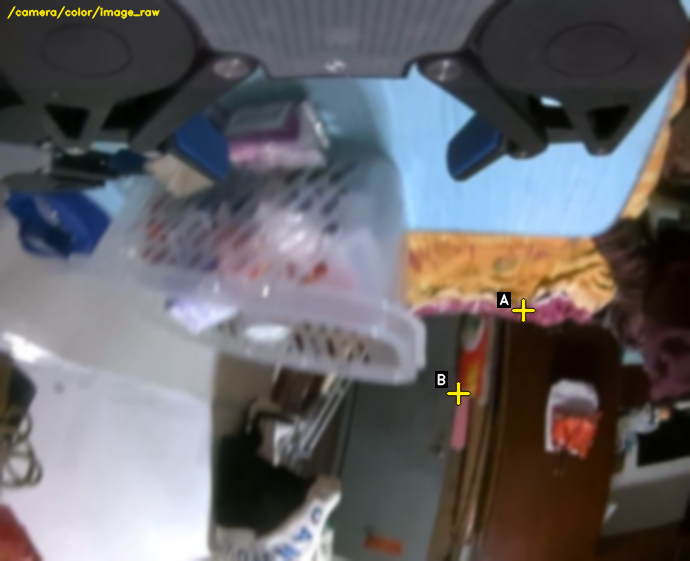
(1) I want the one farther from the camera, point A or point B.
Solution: Point B
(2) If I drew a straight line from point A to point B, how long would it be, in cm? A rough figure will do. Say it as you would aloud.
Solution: One hundred fifty-three centimetres
